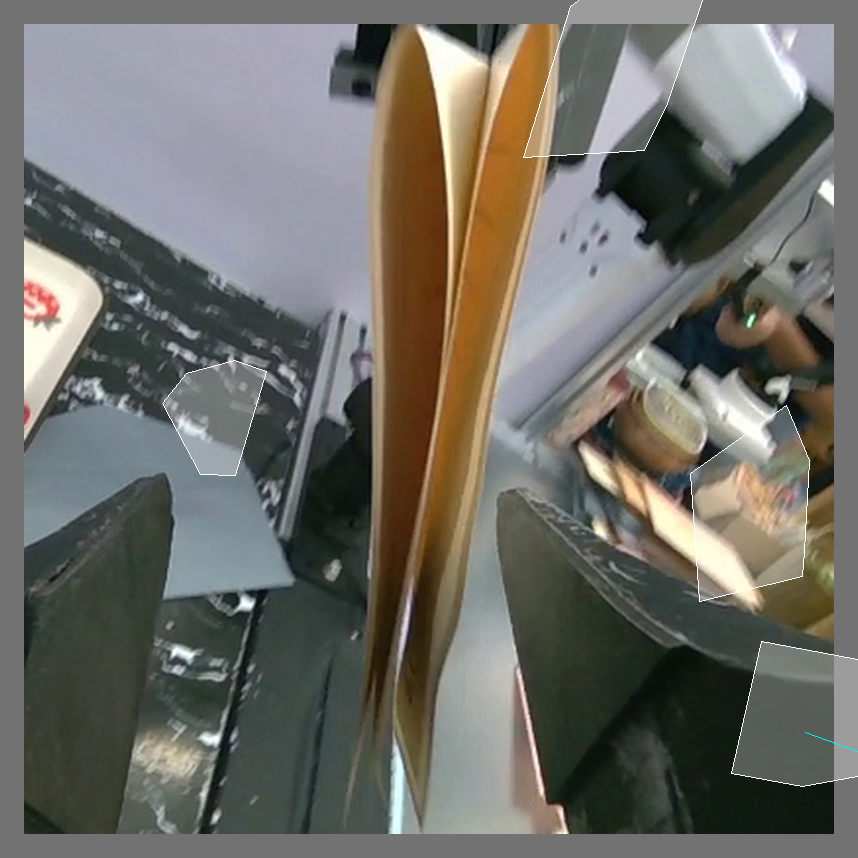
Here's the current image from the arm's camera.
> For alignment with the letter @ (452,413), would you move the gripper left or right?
right
